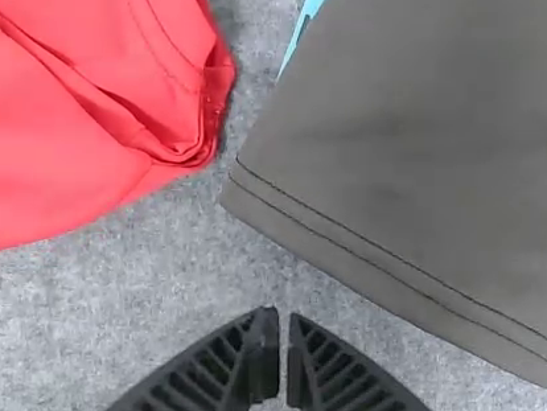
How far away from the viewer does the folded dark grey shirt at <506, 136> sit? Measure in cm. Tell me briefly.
Maybe 21.7 centimetres.
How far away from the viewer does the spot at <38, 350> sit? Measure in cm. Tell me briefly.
Maybe 26.1 centimetres.
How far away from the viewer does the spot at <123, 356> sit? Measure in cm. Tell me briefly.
Maybe 26.4 centimetres.
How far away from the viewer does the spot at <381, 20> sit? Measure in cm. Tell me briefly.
Maybe 21.7 centimetres.
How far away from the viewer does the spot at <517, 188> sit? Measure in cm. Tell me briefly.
Maybe 21.5 centimetres.
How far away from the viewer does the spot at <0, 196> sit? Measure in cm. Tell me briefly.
Maybe 24.0 centimetres.
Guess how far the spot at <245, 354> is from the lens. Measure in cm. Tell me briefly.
About 11.6 centimetres.
